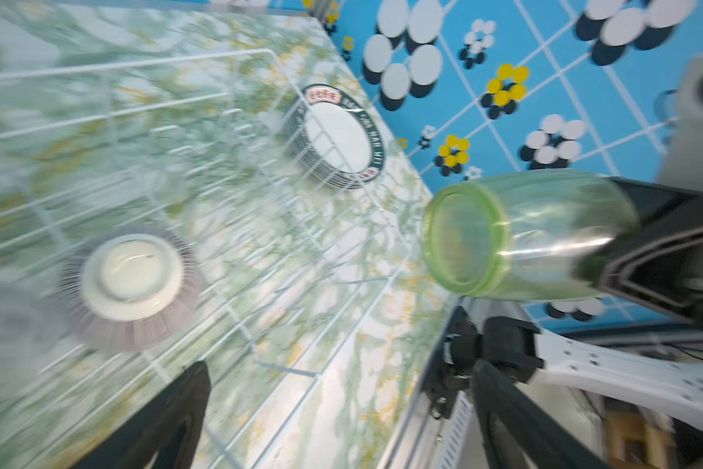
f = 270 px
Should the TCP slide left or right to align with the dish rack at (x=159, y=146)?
Confirmed: left.
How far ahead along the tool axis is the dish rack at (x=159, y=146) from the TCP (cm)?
29.2 cm from the fingertips.
